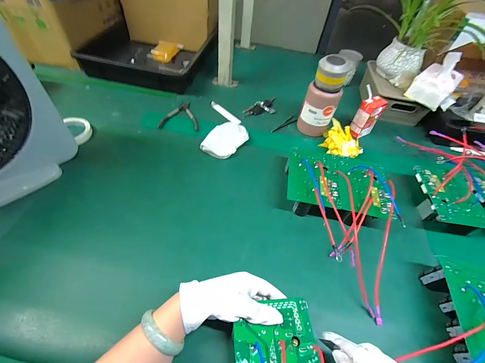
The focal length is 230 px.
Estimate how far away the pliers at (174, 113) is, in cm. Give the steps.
Edges: (157, 125), (198, 125)
Actual span parallel to the image plane ≈ 12.1 cm
Apparent span = 198 − 157 = 41 px
Distance from the camera = focal length × actual span / apparent span = 230 × 12.1 / 41 = 67.9 cm
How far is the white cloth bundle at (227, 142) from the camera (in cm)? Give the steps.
Edges: (210, 155), (241, 124)
Actual span parallel to the image plane ≈ 11.7 cm
Apparent span = √((241 − 210)² + (155 − 124)²) = 44 px
Distance from the camera = focal length × actual span / apparent span = 230 × 11.7 / 44 = 61.2 cm
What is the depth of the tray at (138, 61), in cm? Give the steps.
Edges: (74, 52), (204, 62)
Actual span parallel to the image plane ≈ 45.7 cm
Apparent span = √((204 − 74)² + (62 − 52)²) = 130 px
Distance from the camera = focal length × actual span / apparent span = 230 × 45.7 / 130 = 80.9 cm
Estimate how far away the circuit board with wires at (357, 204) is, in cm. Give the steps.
Edges: (293, 151), (381, 324)
Actual span parallel to the image plane ≈ 38.9 cm
Apparent span = √((381 − 293)² + (324 − 151)²) = 194 px
Distance from the camera = focal length × actual span / apparent span = 230 × 38.9 / 194 = 46.1 cm
